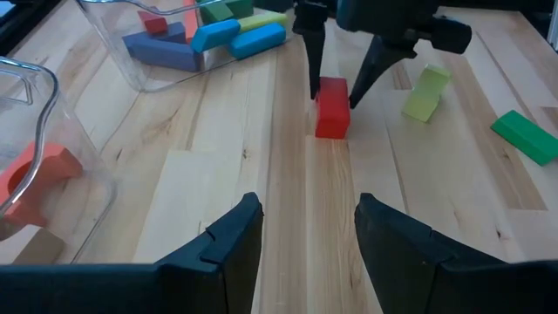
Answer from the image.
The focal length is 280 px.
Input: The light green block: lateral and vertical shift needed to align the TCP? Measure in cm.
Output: right: 14.1 cm, up: 1.9 cm
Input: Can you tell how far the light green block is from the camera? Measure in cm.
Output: about 29.8 cm
